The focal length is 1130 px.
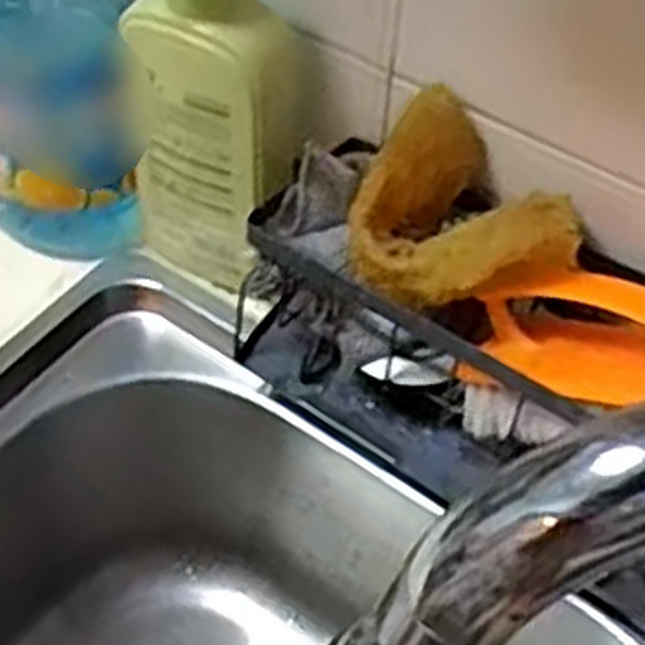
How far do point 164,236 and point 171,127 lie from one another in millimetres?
89

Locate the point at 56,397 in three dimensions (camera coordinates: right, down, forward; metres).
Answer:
(-0.144, 0.041, 0.605)

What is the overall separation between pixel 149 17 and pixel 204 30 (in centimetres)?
3.6

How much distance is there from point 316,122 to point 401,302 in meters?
0.130

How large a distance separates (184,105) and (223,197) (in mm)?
57

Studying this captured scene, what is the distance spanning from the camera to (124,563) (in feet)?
2.305

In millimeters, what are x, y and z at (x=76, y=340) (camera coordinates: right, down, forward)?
(-136, 10, 619)

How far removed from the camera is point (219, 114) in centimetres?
53.3

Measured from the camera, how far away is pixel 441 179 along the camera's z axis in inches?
20.42

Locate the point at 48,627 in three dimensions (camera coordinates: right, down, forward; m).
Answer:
(-0.165, 0.184, 0.679)

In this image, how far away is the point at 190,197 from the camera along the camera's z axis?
59.8 cm

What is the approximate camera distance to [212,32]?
1.678 feet

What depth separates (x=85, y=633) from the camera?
0.692 meters

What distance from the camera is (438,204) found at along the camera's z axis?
0.529m

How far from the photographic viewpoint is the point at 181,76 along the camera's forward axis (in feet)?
1.749

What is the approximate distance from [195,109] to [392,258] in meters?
0.127

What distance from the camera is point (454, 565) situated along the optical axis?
214 millimetres
